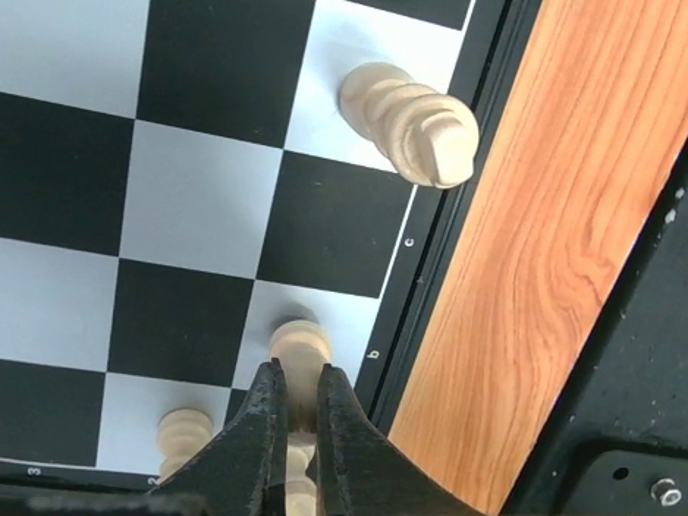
The cream pawn at (185,428) sits 18.1 cm from the camera.
The left-right offset of the cream pawn at (185,428) with respect to the end effector is 3.5 cm left.
